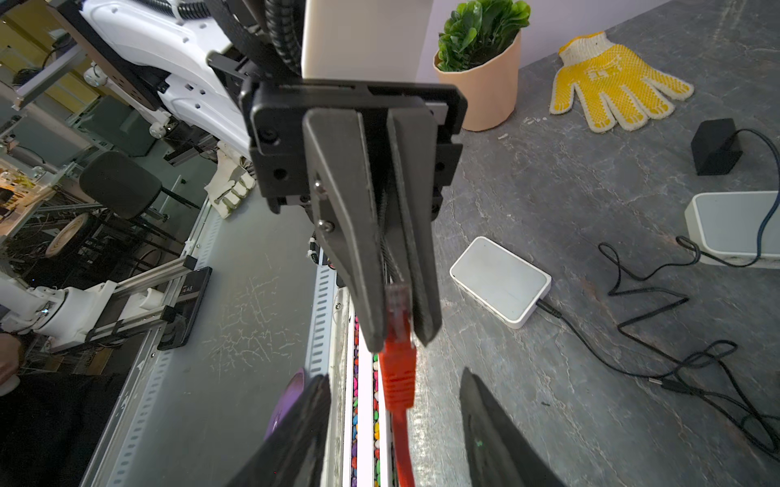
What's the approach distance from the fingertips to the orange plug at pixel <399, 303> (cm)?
1.2 centimetres
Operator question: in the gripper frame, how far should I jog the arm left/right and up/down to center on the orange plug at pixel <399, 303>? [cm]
0.3 centimetres right; 2.6 centimetres up
